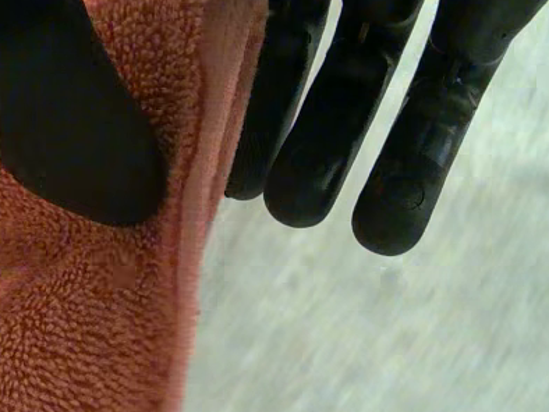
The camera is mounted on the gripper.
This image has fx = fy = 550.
Please compute the straight-line distance between pixel (512, 206) and pixel (336, 210). (in centimetres)

Measured point to point, pixel (512, 206) and pixel (336, 210) are 18.6 cm apart.

Checking: how far is pixel (360, 377) from my camera right now (centimetres)?

Pixel (360, 377) sits 58.9 cm from the camera.

Check whether the distance from the camera to pixel (485, 345) exceeds 30 cm. True or false?

True.

What's the distance to pixel (512, 206) from the camera position (centimetres)?

The camera depth at pixel (512, 206) is 61.8 cm.

Does pixel (336, 210) lie beyond 100 cm of the camera? True or false?

False.

What's the 3D distance pixel (230, 369) to pixel (350, 178) (centimetres)?

The vector from pixel (230, 369) to pixel (350, 178) has a length of 25.7 cm.

